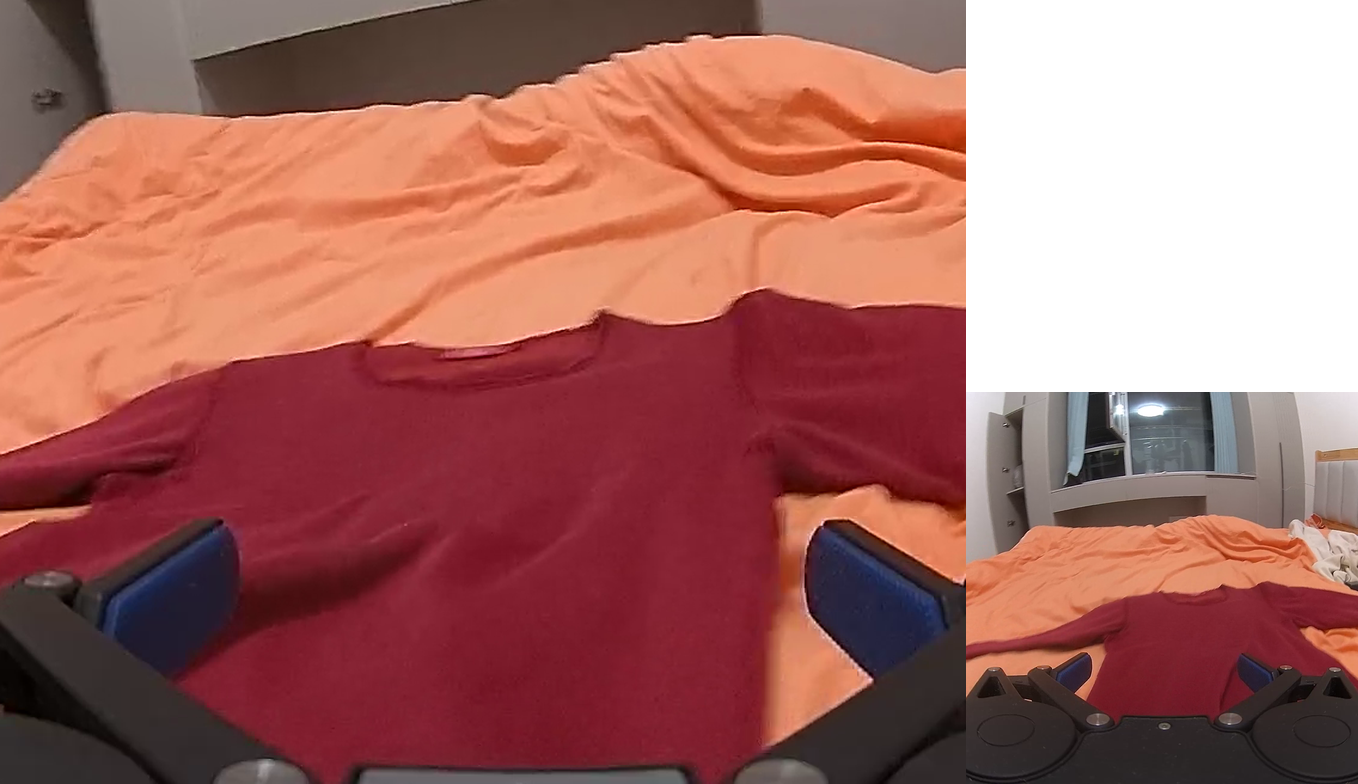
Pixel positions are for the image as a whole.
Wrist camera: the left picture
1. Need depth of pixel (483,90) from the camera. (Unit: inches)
Roughly 81.5 in.
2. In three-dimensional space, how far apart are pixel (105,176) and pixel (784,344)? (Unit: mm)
Roughly 1228 mm.
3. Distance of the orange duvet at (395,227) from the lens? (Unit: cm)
Roughly 99.0 cm.
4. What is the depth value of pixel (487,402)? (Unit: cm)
Roughly 53.2 cm.
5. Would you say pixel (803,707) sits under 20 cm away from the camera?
Nope.
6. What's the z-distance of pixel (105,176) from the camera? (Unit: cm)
Roughly 136.4 cm.
